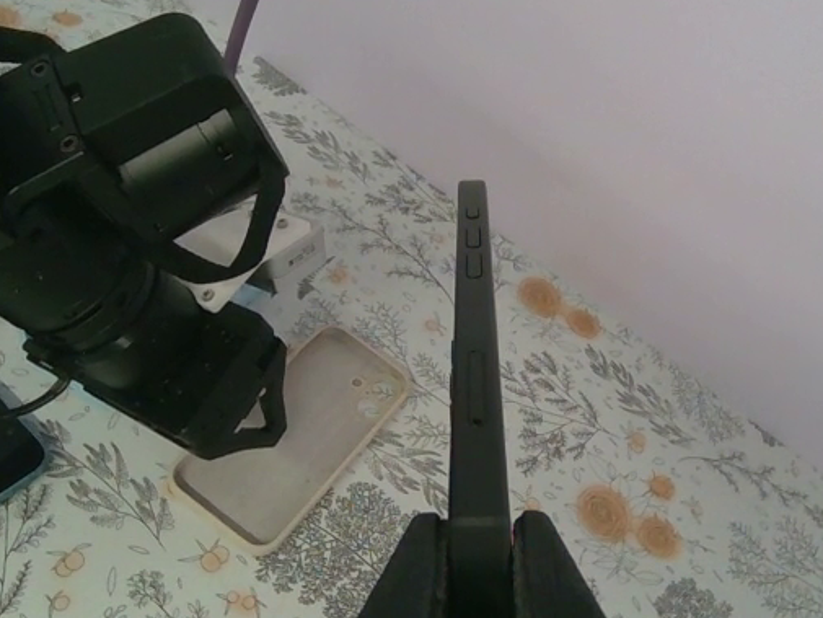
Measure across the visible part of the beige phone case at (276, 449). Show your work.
Actual size ≈ 15.1 cm
Endpoints: (213, 521), (369, 346)
Size in pixels = sqrt((369 - 213)^2 + (521 - 346)^2) = 234 px
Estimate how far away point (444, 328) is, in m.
0.519
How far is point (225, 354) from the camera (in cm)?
31.6
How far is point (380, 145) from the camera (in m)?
0.615
